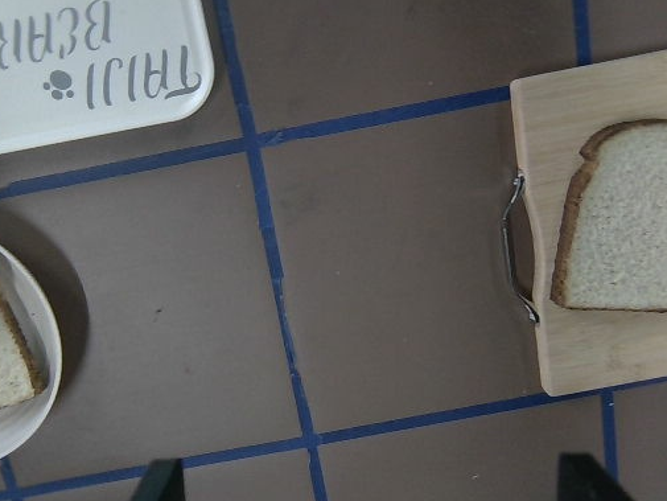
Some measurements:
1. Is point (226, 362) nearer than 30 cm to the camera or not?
Nope
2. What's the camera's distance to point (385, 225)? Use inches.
17.7 in
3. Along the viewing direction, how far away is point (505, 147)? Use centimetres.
43.9 cm
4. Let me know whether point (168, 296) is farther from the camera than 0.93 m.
Nope
